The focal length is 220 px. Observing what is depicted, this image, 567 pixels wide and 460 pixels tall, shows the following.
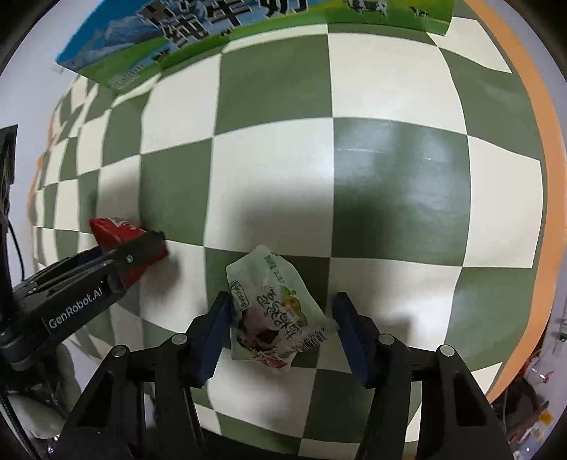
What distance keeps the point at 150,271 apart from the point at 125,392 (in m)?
0.106

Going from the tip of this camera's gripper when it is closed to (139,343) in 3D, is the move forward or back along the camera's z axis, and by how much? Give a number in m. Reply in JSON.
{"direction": "forward", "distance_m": 0.021}

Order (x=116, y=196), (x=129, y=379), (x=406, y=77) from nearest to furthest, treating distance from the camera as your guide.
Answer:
(x=129, y=379)
(x=406, y=77)
(x=116, y=196)

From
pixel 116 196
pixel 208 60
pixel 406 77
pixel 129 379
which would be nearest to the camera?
pixel 129 379

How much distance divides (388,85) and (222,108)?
0.317 feet

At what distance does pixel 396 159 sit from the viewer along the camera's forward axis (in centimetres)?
8.5

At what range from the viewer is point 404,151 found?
0.274 feet

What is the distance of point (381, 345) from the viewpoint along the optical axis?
69 mm

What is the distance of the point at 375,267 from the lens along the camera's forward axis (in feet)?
0.306

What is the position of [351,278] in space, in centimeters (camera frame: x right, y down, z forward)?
(3.2, 1.8, 9.7)

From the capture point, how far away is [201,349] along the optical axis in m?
0.073

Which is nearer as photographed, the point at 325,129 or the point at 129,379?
the point at 129,379

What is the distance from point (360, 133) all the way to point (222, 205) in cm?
8.1

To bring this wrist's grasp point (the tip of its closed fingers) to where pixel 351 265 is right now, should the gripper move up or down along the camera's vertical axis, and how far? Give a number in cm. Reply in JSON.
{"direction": "up", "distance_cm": 2.5}

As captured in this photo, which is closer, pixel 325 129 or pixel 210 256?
pixel 325 129

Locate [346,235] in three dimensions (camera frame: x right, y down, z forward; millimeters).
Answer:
(29, -2, 97)

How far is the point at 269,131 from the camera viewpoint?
0.104m

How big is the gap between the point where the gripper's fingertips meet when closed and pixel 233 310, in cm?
3.2

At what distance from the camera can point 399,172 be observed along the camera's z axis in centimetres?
8.5

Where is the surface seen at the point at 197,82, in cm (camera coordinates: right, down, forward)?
(-6.0, -11.3, 11.8)

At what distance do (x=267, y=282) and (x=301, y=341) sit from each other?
0.114 ft

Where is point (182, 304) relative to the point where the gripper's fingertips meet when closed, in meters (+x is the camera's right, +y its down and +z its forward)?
(-0.068, 0.007, 0.002)

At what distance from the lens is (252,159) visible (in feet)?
0.357

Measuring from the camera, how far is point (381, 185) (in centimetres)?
8.9

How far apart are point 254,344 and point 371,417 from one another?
0.249 ft

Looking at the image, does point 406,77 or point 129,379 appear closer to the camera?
point 129,379

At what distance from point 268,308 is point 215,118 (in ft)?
0.376
